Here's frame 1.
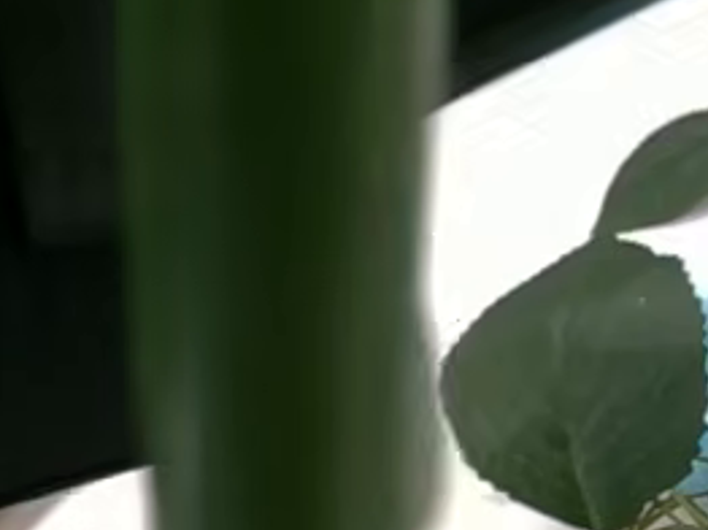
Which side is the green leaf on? Right
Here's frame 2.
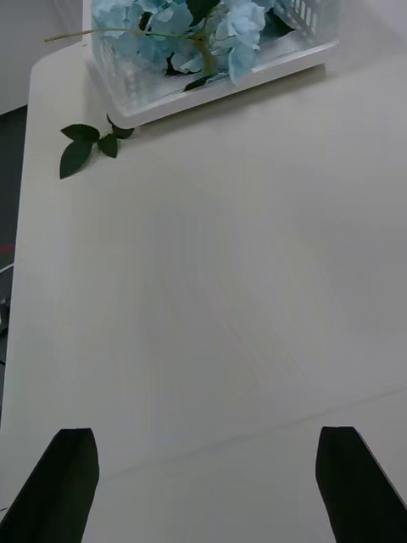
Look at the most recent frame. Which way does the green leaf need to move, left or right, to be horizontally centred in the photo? Right
